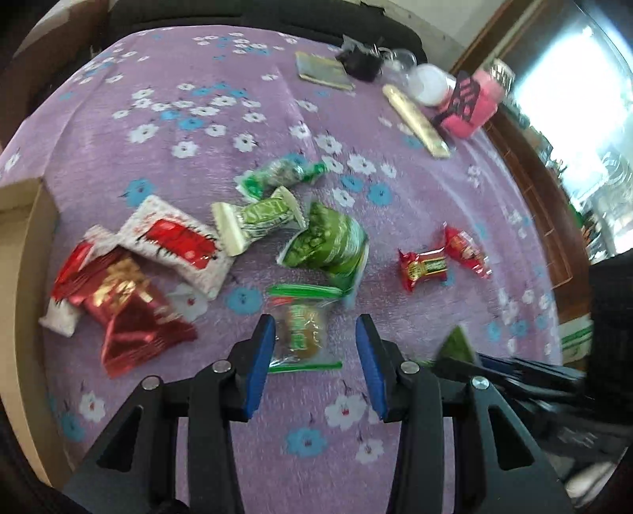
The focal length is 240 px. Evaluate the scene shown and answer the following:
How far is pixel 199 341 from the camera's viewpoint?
113 millimetres

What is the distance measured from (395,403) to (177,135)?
21.9 cm

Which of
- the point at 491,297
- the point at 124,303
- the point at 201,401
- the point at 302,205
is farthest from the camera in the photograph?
the point at 491,297

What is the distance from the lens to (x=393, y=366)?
0.076 m

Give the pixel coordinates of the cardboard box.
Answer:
(28, 253)

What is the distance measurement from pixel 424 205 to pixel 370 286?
0.117 meters

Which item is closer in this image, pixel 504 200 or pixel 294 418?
pixel 294 418

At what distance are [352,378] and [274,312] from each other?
0.061m

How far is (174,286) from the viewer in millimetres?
119

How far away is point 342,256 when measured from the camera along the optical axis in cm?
13.1

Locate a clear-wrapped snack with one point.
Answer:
[301,330]

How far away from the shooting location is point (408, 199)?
0.213 metres

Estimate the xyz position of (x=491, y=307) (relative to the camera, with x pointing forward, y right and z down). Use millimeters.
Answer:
(202, 186, 48)

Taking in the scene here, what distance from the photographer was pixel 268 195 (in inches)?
6.02

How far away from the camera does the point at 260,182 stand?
0.492 ft

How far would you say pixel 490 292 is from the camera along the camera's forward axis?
0.687 feet

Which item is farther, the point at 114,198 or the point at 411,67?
the point at 411,67

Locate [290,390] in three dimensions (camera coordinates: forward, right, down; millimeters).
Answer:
(118, -13, 70)

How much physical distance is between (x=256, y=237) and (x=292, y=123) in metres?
0.132
